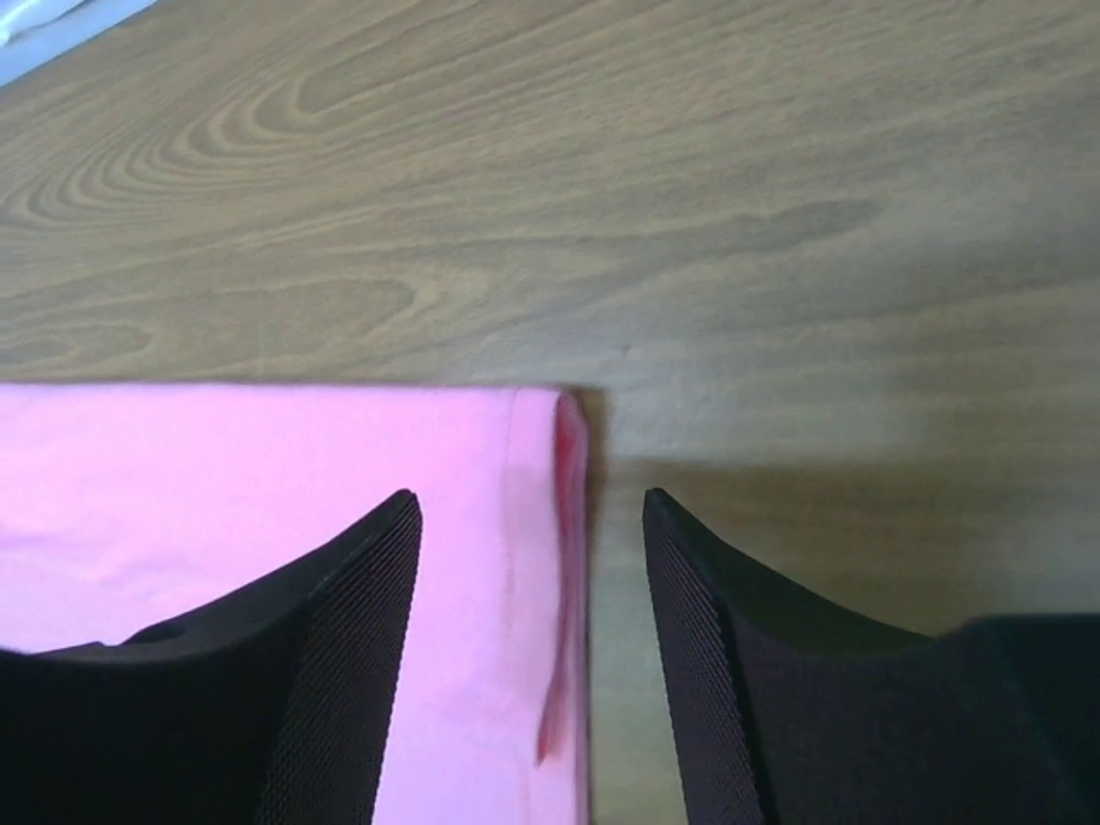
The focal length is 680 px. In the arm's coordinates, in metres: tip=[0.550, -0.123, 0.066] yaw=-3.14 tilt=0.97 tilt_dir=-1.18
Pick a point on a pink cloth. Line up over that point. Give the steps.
Pink cloth: pixel (150, 499)
Going straight down, the gripper lands at: (612, 486)
Offset right in the picture ≈ -0.226 m
Offset up in the picture ≈ -0.017 m
Picture right, in the arm's axes = (cos(yaw), sin(yaw)) = (cos(-3.14), sin(-3.14)) = (-1.000, -0.002)
Picture up, in the arm's axes = (-sin(yaw), cos(yaw)) = (0.002, -1.000)
Move = offset right × picture right + offset up × picture up = -0.226 × (-1.000, -0.002) + (-0.017) × (0.002, -1.000) = (0.226, 0.017) m
Goal = tip + move = (0.550, -0.123) + (0.226, 0.017) = (0.776, -0.106) m
Distance to move = √(0.226² + 0.017²) = 0.227 m
Already lined up (within 0.02 m)? 0.227 ≥ 0.02, so no
